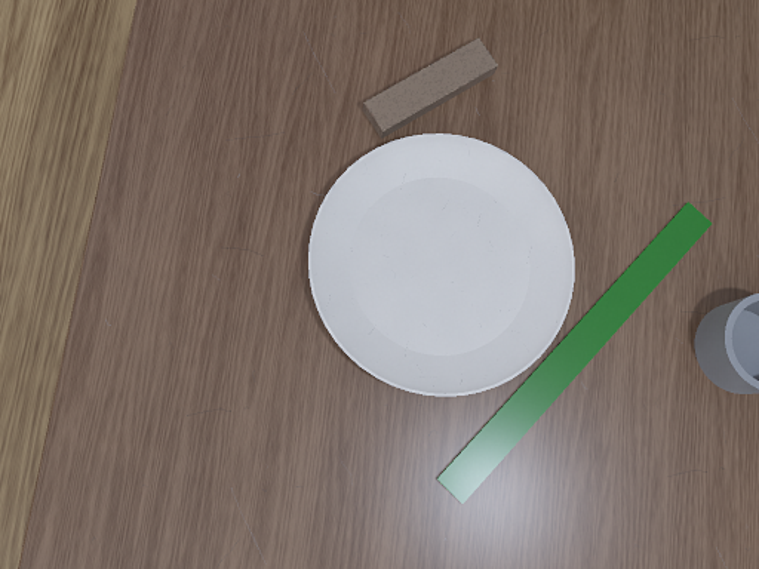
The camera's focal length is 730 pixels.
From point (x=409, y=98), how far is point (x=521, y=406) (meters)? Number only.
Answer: 0.233
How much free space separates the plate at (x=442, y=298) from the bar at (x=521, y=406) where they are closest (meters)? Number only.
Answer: 0.014
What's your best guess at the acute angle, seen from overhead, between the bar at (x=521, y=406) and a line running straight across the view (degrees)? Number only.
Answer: 46
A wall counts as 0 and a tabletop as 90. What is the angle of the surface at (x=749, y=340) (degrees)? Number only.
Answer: 90
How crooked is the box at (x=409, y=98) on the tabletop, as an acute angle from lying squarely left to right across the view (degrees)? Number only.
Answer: 32
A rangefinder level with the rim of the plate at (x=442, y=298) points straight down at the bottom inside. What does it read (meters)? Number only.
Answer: 0.013
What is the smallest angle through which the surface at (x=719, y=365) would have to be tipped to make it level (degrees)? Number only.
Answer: 88
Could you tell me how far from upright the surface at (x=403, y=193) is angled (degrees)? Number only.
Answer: 90
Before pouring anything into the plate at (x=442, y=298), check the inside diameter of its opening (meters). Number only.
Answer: 0.182
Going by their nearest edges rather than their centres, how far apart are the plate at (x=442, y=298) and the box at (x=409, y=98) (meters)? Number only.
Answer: 0.010
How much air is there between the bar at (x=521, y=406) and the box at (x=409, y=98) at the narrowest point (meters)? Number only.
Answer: 0.171
